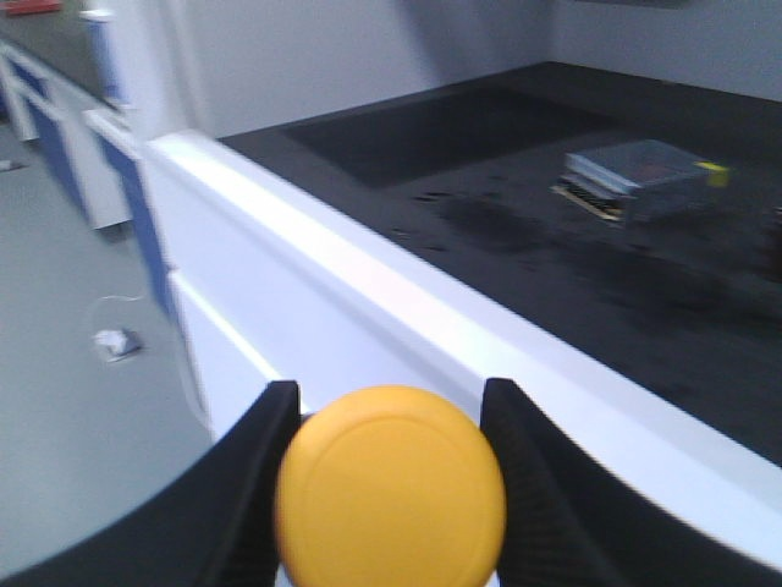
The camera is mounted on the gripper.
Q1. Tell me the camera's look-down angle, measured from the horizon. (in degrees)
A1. 33

